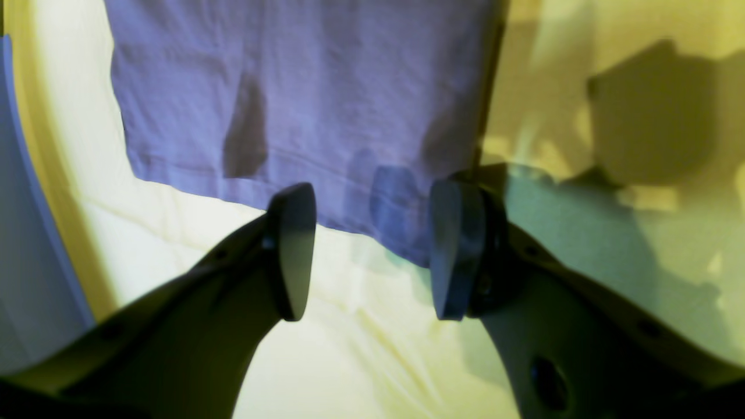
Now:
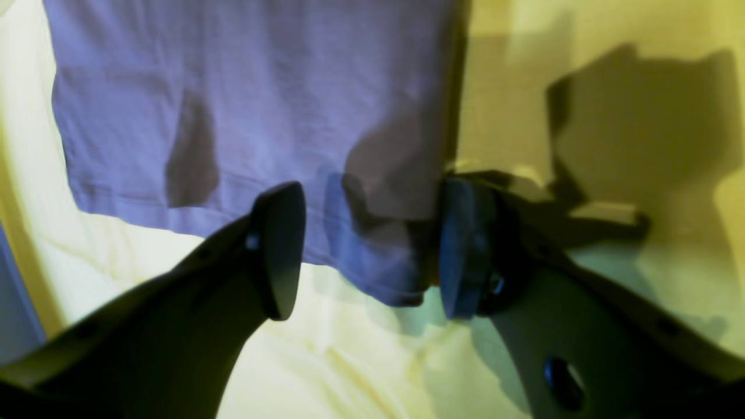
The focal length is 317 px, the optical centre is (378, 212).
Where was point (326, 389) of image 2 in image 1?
[354, 344]
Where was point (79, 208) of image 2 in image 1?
[135, 176]
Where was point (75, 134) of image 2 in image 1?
[134, 108]
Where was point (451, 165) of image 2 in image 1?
[480, 142]
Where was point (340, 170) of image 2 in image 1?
[382, 149]
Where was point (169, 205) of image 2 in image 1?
[224, 175]
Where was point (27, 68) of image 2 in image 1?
[91, 46]
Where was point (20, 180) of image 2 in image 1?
[79, 149]
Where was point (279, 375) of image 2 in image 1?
[311, 331]
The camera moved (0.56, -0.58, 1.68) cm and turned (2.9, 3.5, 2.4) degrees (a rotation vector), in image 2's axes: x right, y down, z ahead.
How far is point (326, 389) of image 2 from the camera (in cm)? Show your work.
In image 1: (354, 344)
Lens distortion: small
With the camera's turn undone = (354, 344) rotated by (-2.9, -3.5, -2.4) degrees = (340, 365)
Parallax in y = 365 - 389 = -24 px
Pixels from centre = 365 - 212 = 153 px
Depth = (focal length * move down - pixels from centre * move ahead) / parallax = (317 * (-0.58) - 153 * 1.68) / (-24) = (-183.86 - 257.04) / (-24) = -440.9 / (-24) = 18.4 cm
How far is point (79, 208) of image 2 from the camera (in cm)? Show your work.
In image 1: (135, 176)
Lens distortion: small
With the camera's turn undone = (135, 176) rotated by (-2.9, -3.5, -2.4) degrees = (103, 202)
Parallax in x = 103 - 79 = 24 px
Pixels from centre = 103 - 378 = -275 px
Depth = (focal length * move right - pixels from centre * move ahead) / parallax = (317 * 0.56 - (-275) * 1.68) / 24 = (177.52 - (-462)) / 24 = 639.52 / 24 = 26.6 cm
